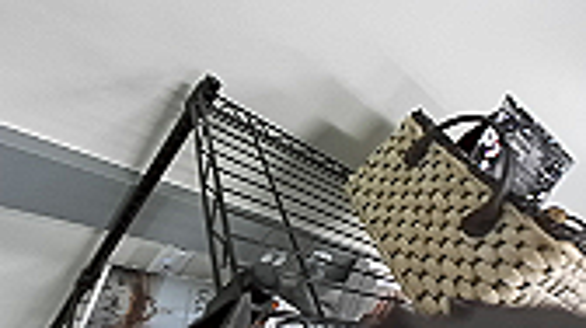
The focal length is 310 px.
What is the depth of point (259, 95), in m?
0.555
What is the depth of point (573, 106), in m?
0.812
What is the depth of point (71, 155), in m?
0.499
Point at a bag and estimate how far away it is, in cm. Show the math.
Pixel: (465, 249)
Edge pixels: (399, 279), (512, 203)
Size in pixels = sqrt((512 - 399)**2 + (279 - 203)**2) = 136 px
Physical size ~ 15.0 cm
Distance = focal length * physical size / size in pixels = 310 * 15.0 / 136 = 34.2 cm
